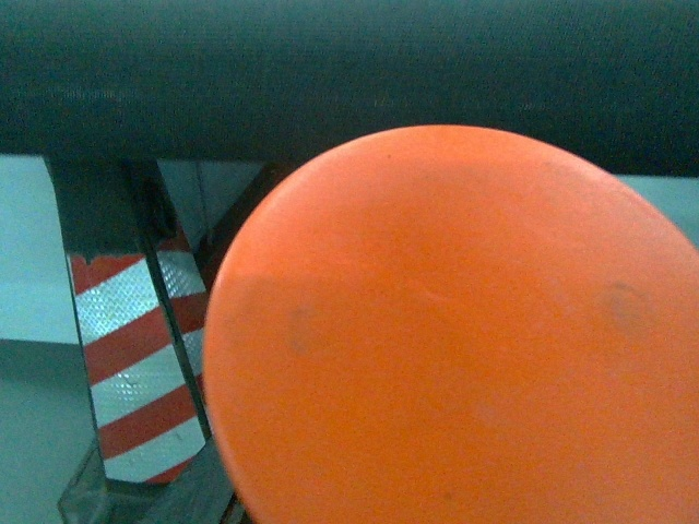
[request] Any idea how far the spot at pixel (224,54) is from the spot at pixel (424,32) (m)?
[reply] Approx. 0.076 metres.
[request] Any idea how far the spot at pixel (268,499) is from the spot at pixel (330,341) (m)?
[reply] Approx. 0.019 metres.
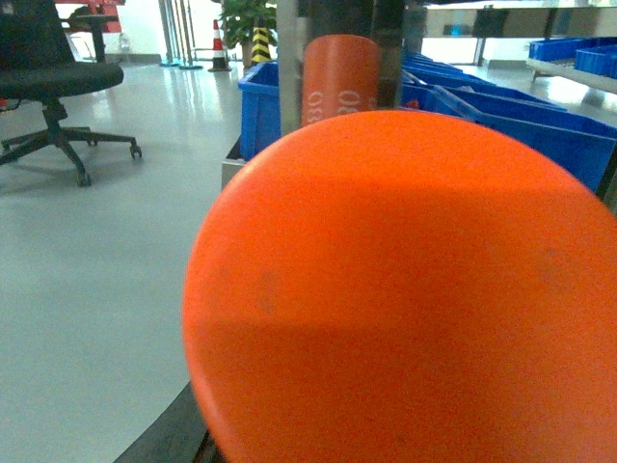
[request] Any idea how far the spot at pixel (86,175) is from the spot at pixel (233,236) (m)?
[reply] Approx. 1.855 metres.
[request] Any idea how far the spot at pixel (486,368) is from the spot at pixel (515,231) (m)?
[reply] Approx. 0.022 metres.
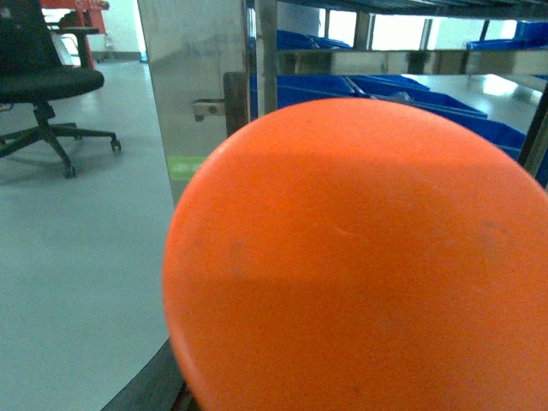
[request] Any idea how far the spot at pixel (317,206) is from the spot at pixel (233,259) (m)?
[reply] Approx. 0.018 metres.
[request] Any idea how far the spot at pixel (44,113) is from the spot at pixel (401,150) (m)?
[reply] Approx. 2.019 metres.
